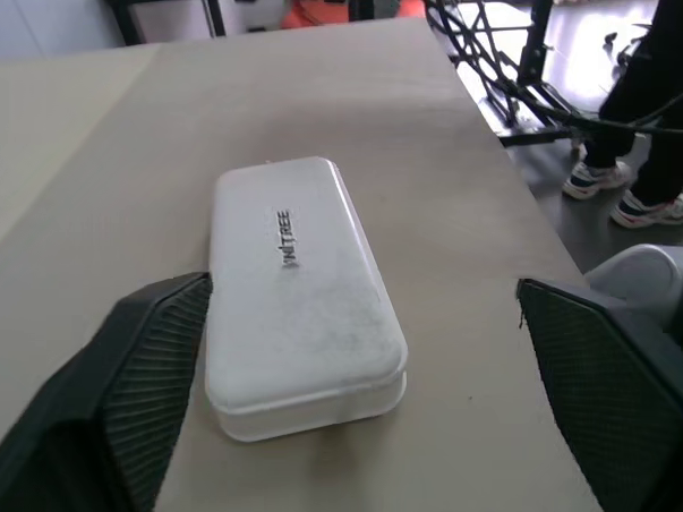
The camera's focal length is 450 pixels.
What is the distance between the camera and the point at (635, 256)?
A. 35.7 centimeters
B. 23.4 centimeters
A.
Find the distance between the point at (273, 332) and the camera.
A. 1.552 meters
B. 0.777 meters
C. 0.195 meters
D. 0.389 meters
C.
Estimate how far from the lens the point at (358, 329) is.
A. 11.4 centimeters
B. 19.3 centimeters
B.
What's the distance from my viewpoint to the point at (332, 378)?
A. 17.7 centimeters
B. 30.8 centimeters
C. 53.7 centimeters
A.
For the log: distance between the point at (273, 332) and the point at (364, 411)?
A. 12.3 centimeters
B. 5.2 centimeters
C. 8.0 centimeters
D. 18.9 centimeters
B.
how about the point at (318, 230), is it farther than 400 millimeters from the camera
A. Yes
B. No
B.
